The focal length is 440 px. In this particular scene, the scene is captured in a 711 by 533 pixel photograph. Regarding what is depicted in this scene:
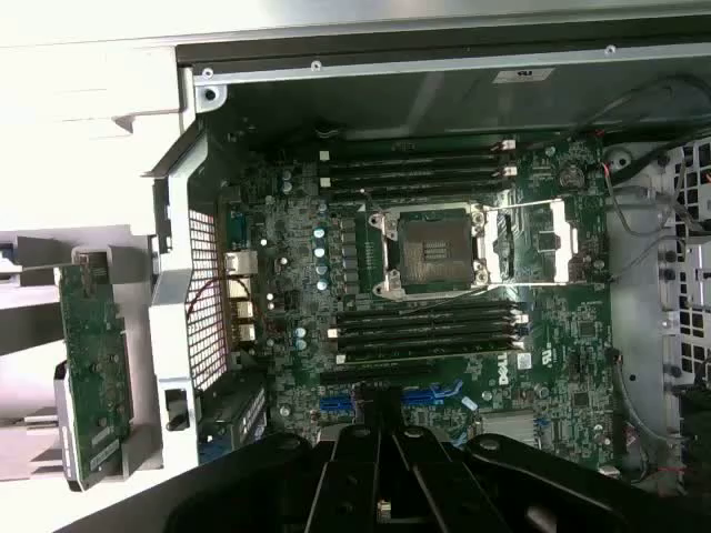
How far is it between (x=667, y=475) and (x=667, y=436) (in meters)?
0.031

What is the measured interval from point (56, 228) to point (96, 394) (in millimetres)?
150

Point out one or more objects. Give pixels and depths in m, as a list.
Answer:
- motherboard [444,289]: 0.352 m

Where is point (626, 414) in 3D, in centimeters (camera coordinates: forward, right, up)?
(36.0, 22.6, -11.9)

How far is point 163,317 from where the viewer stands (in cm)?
20.1

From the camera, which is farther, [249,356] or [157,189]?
[249,356]

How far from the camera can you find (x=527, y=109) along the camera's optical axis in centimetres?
30.1

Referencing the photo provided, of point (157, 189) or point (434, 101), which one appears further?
point (434, 101)

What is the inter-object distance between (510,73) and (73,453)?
1.188 ft

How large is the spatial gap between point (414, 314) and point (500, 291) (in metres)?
0.072

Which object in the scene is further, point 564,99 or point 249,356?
point 249,356

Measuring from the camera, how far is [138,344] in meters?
0.364

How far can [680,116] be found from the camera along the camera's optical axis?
1.101 feet

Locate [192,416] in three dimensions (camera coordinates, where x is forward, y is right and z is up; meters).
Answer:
(0.204, -0.076, -0.068)

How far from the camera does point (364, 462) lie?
92 mm

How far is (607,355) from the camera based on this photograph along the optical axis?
35.4cm

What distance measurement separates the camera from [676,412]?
368 millimetres

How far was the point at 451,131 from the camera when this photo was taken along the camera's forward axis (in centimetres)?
34.4
